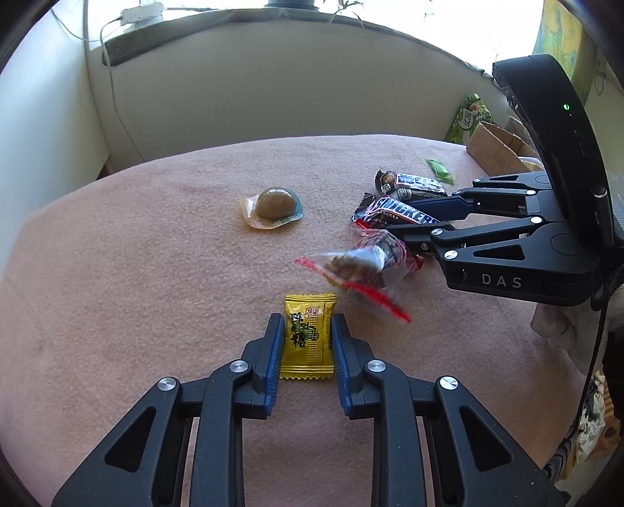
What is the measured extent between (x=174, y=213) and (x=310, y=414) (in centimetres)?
16.4

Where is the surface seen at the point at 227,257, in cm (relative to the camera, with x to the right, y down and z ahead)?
(-5.1, -0.1, 14.6)

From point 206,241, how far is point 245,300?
52 mm

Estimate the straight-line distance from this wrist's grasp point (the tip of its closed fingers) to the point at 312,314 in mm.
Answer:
12

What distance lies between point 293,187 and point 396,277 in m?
0.11

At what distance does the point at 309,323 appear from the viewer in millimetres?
117

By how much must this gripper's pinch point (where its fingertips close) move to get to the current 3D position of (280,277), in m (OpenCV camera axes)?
(-0.016, -0.024, 0.012)

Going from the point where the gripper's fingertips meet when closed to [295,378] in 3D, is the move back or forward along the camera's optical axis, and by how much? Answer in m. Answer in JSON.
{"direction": "back", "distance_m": 0.022}

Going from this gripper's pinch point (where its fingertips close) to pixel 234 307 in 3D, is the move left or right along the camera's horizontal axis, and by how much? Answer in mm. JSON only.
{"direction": "left", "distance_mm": 40}

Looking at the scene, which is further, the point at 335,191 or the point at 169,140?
the point at 169,140

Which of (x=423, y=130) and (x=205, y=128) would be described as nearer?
(x=205, y=128)

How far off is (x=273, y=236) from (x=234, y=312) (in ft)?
0.19

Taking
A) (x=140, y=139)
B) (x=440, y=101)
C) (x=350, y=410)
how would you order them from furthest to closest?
(x=440, y=101)
(x=140, y=139)
(x=350, y=410)

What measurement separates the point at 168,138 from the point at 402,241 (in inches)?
24.36

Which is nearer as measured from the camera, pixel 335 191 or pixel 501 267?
pixel 501 267

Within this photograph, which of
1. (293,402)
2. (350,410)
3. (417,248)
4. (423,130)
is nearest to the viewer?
(350,410)

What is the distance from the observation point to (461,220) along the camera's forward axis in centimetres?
18.9

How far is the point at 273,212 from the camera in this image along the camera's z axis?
16.2 centimetres

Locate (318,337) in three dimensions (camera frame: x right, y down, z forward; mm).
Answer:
(5, 38, 114)

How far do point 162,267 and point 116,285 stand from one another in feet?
0.13

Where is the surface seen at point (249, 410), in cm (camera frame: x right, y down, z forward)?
(-1.9, 4.8, 6.5)

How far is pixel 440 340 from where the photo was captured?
4.98 inches

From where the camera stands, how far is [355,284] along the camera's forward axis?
0.394 feet

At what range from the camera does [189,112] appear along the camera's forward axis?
45.4cm

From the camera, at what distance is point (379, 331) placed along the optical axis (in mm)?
128

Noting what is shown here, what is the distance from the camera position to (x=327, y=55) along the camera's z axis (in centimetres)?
44.4

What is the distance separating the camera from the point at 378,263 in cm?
11.9
